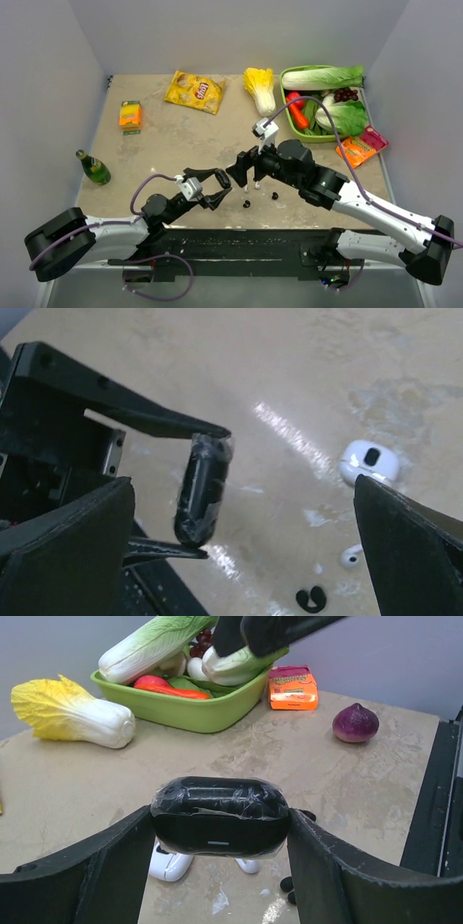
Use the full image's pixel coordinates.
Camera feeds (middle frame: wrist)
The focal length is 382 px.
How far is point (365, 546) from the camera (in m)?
0.13
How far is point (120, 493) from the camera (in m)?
0.13
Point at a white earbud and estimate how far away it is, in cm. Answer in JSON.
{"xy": [351, 556], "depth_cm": 33.9}
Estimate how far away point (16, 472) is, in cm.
21.6
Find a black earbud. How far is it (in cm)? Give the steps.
Pixel: (312, 599)
Opposite edges: (298, 604), (326, 597)
Size in pixels = √((326 − 298)² + (604 − 597)²) = 29 px
Physical size ≈ 2.6 cm
Distance from the camera = focal length × physical size / size in pixels = 382 × 2.6 / 29 = 34.2 cm
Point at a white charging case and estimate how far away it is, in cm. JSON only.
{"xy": [369, 462], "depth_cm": 35.4}
